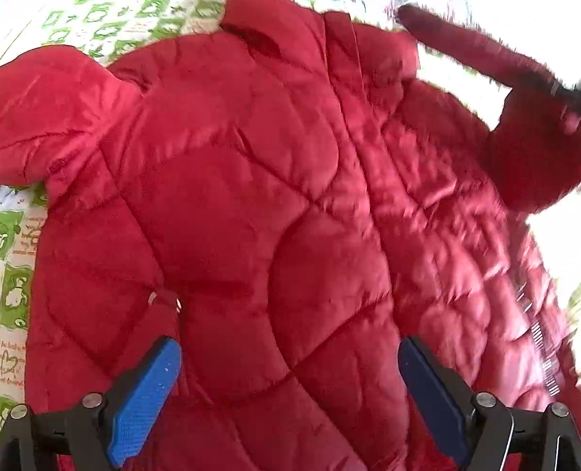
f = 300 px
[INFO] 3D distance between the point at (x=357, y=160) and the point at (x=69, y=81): 20.7 cm
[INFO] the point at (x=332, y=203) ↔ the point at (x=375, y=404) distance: 12.8 cm
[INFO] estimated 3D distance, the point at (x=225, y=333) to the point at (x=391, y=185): 15.9 cm
